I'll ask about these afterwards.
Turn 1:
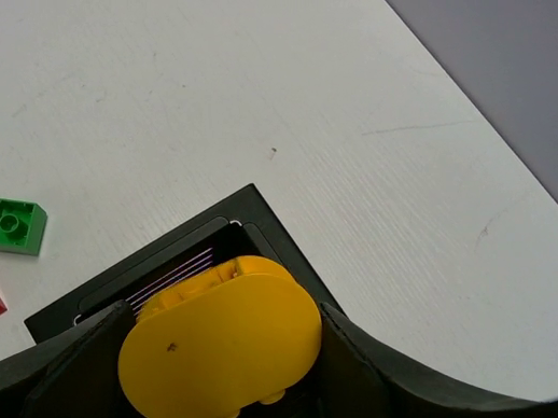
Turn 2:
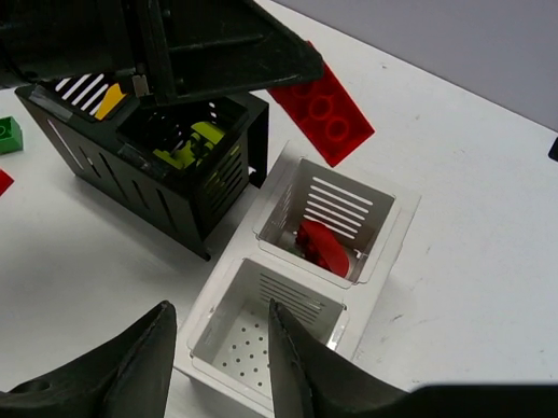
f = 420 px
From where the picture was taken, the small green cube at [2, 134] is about 472 mm away.
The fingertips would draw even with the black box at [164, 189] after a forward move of 166 mm.
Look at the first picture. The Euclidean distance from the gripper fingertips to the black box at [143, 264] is 40 mm.
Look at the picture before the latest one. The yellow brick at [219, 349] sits 123 mm from the camera.
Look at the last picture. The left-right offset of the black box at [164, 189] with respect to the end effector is 52 mm to the left.
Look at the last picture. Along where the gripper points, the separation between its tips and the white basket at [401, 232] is 122 mm.
